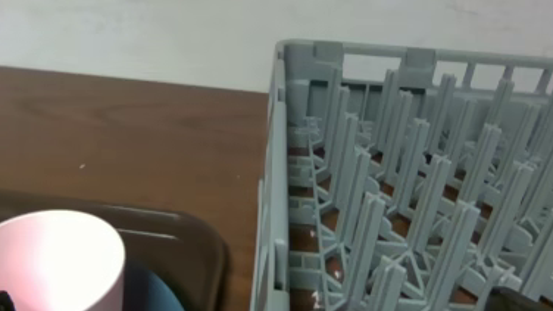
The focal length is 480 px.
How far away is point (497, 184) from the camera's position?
0.435 m

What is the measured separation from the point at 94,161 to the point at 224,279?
0.195 metres

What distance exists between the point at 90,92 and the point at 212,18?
6.93 inches

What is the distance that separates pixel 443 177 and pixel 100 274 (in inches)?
8.72

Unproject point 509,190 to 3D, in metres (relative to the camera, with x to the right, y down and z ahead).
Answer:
(0.161, 0.025, 0.344)

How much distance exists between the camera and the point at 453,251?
0.945 ft

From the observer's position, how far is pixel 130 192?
1.333ft

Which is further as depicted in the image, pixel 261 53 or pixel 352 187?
pixel 261 53

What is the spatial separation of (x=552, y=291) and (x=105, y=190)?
34.4cm

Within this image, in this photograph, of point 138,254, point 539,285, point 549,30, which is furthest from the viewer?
point 549,30

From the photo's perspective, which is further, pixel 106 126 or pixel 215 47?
pixel 215 47

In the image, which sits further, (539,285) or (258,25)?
(258,25)

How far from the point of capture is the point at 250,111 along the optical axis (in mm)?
565

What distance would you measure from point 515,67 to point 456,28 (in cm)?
9.1

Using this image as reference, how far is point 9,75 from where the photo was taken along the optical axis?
0.594m

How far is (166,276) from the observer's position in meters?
0.325

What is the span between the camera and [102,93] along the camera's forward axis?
57.4 centimetres

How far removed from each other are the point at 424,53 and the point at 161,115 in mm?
288

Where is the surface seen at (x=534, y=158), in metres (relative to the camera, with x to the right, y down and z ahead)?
(0.247, 0.003, 0.478)

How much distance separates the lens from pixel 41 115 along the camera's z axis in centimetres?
51.2

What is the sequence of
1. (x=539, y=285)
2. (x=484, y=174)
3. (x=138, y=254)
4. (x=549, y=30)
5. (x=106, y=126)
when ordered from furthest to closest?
1. (x=549, y=30)
2. (x=106, y=126)
3. (x=484, y=174)
4. (x=138, y=254)
5. (x=539, y=285)

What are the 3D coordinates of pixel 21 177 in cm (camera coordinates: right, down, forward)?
(-22.9, 2.0, 41.0)

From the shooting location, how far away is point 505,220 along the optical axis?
0.352m
